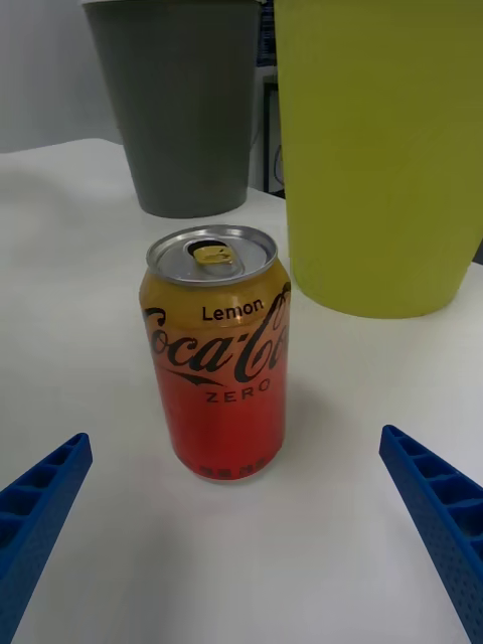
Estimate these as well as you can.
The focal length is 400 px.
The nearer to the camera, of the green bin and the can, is the can.
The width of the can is 2.5 in.
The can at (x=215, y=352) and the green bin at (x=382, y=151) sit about 7.3 in from each other.
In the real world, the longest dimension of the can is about 5.3 in.
